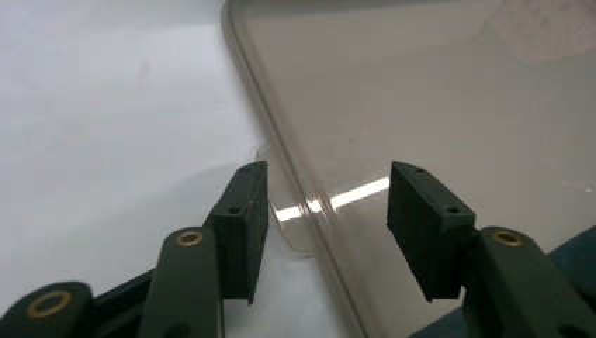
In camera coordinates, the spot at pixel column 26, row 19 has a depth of 129 mm.
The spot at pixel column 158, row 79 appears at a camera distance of 128 mm.
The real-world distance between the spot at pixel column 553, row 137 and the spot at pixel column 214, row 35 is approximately 188 mm.
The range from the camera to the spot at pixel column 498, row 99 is 172 mm.
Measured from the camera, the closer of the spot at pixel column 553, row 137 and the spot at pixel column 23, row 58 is the spot at pixel column 23, row 58.
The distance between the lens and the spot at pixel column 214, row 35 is 146 mm.
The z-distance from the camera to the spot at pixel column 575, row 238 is 128 mm.
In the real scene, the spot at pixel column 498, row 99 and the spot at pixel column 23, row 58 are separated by 228 mm, point to point.
